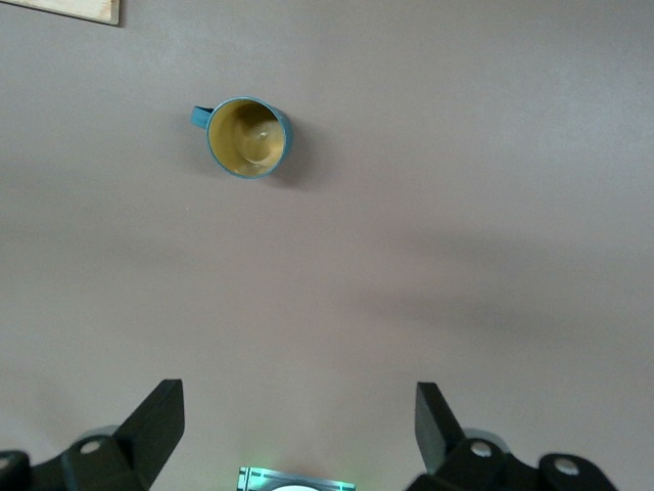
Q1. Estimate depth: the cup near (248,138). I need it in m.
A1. About 0.493 meters from the camera.

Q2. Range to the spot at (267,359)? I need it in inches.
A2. Maybe 23.2 inches.

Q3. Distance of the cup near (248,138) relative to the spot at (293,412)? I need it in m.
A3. I'd say 0.416 meters.

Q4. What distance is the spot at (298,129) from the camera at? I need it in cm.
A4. Its depth is about 49.0 centimeters.

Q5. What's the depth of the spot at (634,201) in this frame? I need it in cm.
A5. Somewhere near 50.8 centimeters.

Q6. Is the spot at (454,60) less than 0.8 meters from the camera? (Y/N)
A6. Y

